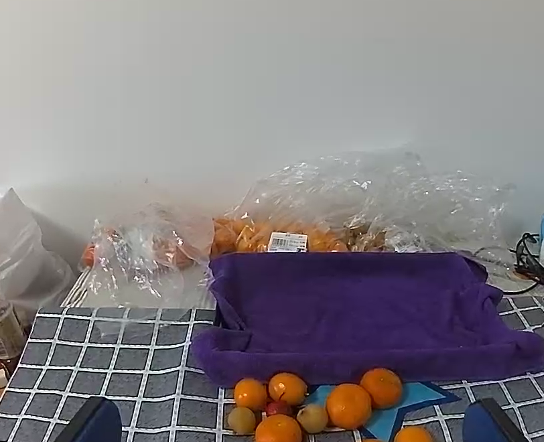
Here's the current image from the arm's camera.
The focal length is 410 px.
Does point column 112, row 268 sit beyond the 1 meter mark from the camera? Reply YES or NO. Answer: NO
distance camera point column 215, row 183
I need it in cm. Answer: 69.8 centimeters
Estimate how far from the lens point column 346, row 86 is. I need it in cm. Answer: 63.2 centimeters
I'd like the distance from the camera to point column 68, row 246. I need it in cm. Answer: 74.4 centimeters
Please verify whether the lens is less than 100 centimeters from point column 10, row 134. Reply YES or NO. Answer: YES
